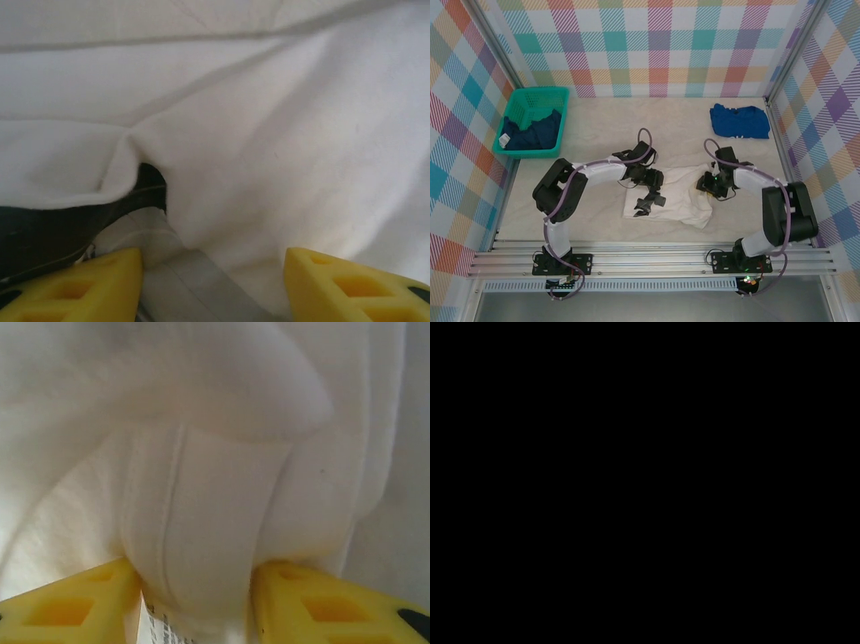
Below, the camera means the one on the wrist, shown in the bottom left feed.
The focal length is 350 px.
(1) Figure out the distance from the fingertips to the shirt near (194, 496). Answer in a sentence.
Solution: Measured from the fingertips, the shirt near (194, 496) is 27 mm away.
